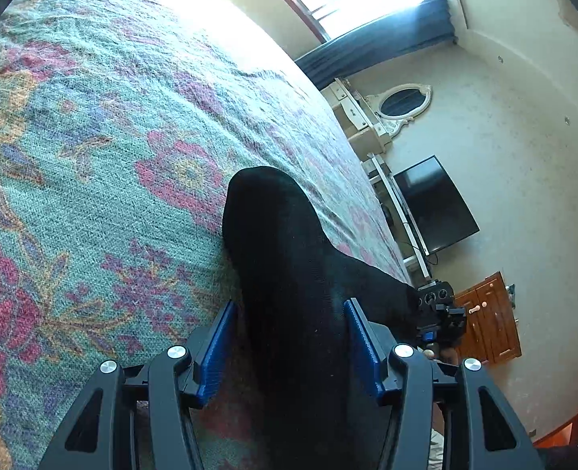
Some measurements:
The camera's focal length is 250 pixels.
Say whether the spot at pixel (279,418) sits closer to the lens than the wooden cabinet at (486,319) does. Yep
Camera-to-floral bedspread at (89,154) range? A rough figure will do. Answer in a sentence. The camera is 8 centimetres from the floral bedspread at (89,154).
Who is nearer to the camera, the spot at pixel (399,189) or the TV at (438,206)? Tell me briefly. the TV at (438,206)
The black pants at (289,263): less than 20 centimetres from camera? Yep
Distance, the spot at pixel (109,301) to the wooden cabinet at (486,319)? A rough figure will do. Tell me briefly. About 174 centimetres.
Please determine how far apart the black pants at (289,263) and the TV at (438,206) are. A rough figure will do. Answer in a sentence. It's about 206 centimetres.
